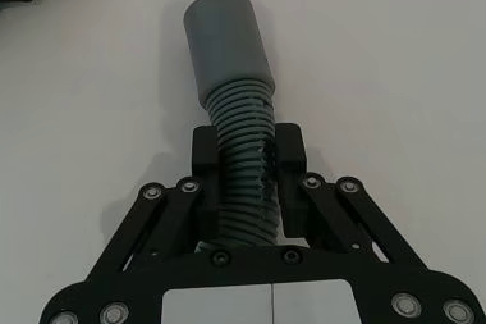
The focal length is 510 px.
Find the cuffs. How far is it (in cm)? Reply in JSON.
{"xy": [220, 37], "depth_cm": 17.6}
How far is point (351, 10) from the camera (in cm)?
18.5
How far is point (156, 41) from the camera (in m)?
0.185
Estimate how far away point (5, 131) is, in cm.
17.7
